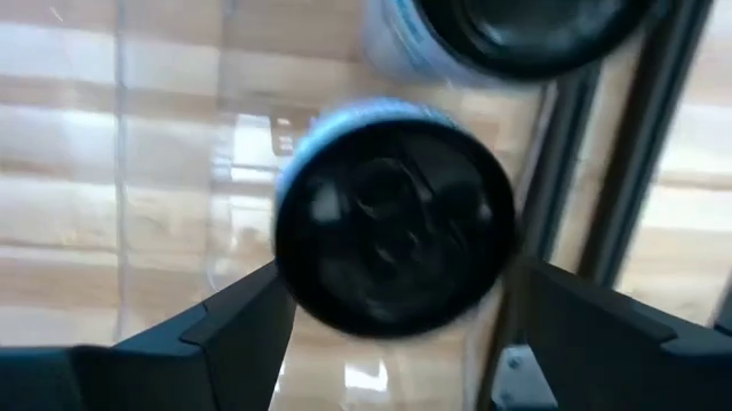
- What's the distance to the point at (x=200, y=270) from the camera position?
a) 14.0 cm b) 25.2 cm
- b)
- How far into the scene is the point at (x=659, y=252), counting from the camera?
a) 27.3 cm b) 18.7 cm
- a)
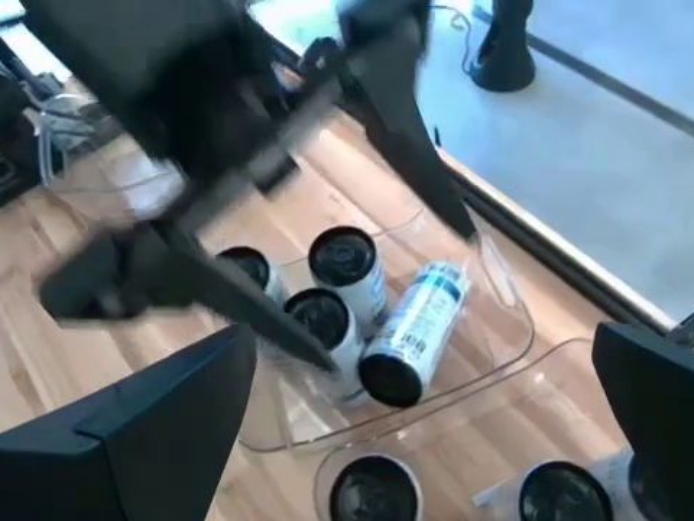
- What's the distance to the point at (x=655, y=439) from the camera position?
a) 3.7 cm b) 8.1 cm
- b)
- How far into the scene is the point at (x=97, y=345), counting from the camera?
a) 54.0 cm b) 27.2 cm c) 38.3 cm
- a)
